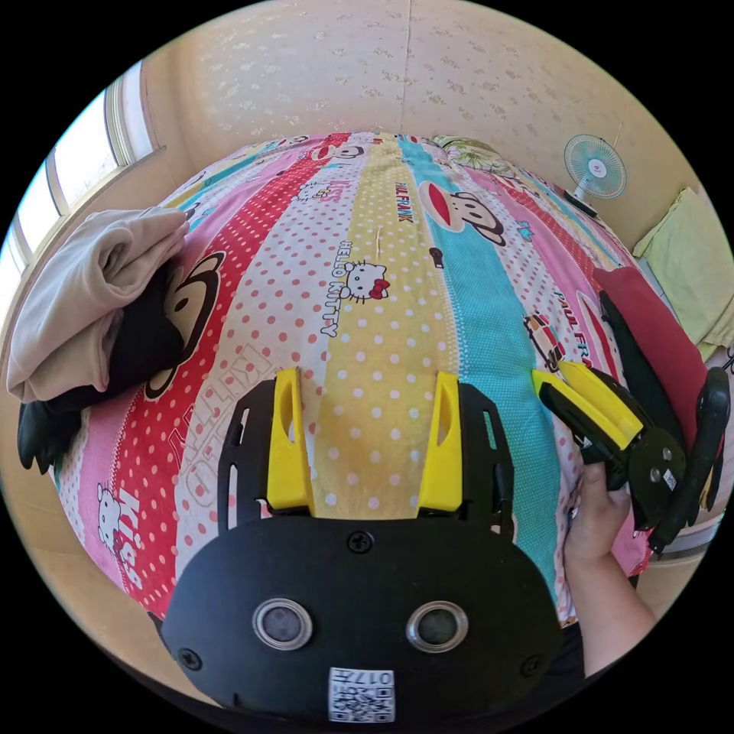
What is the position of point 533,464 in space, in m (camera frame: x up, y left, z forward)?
(-0.070, -0.128, 0.130)

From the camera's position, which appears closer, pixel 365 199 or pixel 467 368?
pixel 467 368

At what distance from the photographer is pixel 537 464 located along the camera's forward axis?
0.130 m

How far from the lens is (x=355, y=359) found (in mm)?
158

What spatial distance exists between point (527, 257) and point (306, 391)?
36.5 centimetres

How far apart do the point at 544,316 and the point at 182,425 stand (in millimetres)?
380

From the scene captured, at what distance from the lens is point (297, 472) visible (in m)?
0.071

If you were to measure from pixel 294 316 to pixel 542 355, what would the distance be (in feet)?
0.786

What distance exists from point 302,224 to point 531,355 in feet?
1.007

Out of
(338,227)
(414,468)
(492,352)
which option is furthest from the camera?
(338,227)

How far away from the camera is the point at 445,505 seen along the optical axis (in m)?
0.061

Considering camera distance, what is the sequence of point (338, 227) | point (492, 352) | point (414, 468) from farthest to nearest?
point (338, 227) > point (492, 352) > point (414, 468)

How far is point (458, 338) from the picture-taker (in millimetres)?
173

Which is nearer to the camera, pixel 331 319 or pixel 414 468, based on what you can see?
pixel 414 468

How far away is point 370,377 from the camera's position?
15.3 centimetres

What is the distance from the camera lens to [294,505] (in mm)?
62

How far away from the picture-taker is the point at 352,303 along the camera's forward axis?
0.180 metres

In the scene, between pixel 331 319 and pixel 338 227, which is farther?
pixel 338 227

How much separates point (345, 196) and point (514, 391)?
354mm

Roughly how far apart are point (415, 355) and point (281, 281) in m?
0.144

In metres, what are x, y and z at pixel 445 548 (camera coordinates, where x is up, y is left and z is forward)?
(-0.046, -0.020, 0.044)

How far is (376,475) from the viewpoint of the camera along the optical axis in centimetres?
12.5

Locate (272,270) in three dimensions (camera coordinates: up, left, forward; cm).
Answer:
(10.7, 9.9, 19.4)
